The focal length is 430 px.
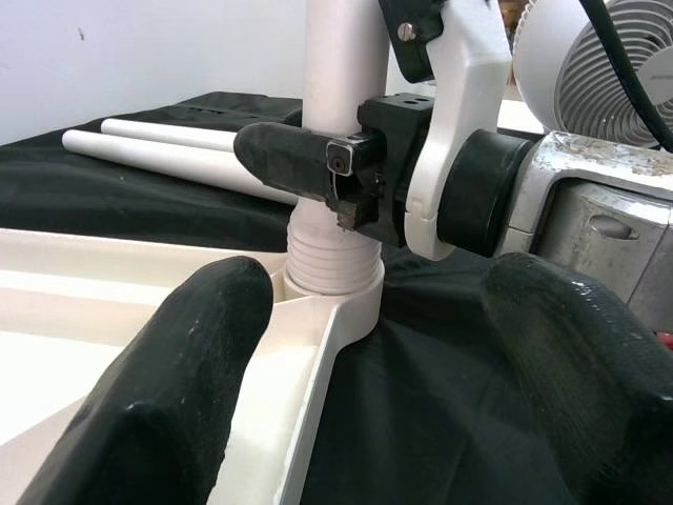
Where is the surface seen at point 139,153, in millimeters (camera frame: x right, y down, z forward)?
(-195, -92, 406)

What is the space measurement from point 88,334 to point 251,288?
19.7 centimetres

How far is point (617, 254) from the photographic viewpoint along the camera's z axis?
0.380 feet

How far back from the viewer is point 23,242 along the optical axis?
269 mm

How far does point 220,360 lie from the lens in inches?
2.71

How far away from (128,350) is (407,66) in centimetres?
14.0

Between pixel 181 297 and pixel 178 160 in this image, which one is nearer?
pixel 181 297

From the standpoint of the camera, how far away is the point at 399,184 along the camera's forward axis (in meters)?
0.165

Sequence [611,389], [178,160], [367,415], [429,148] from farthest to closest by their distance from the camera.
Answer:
[178,160]
[367,415]
[429,148]
[611,389]

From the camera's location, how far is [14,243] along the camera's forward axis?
0.271m

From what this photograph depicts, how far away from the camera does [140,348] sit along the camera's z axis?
0.203 ft

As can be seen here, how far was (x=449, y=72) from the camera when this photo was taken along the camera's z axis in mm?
145

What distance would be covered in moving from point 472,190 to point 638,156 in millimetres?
48

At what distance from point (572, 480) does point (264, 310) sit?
6.5cm

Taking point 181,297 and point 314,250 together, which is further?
point 314,250

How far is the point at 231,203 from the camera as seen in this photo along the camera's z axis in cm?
34.7

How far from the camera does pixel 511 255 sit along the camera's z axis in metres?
0.095

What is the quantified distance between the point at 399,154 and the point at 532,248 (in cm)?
5.9

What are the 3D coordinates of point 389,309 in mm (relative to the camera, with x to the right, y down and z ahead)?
(29, 37, 265)

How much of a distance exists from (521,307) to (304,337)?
155 millimetres

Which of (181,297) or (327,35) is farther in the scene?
(327,35)

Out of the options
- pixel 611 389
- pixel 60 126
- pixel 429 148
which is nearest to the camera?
pixel 611 389

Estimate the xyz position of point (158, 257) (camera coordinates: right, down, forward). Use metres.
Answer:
(-0.111, 0.005, 0.256)
